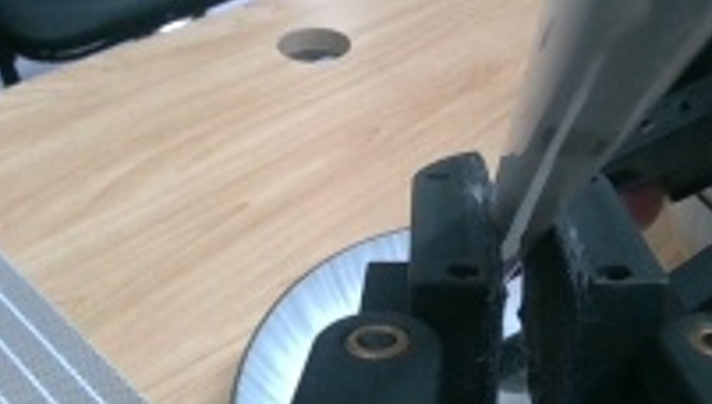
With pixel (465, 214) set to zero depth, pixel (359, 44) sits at 449 mm.
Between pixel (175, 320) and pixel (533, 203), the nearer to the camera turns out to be pixel (533, 203).
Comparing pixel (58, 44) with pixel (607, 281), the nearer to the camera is pixel (607, 281).
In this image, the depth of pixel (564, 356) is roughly 77 mm.
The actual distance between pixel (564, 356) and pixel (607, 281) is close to 10 mm.
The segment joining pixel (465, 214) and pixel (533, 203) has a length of 16 mm.
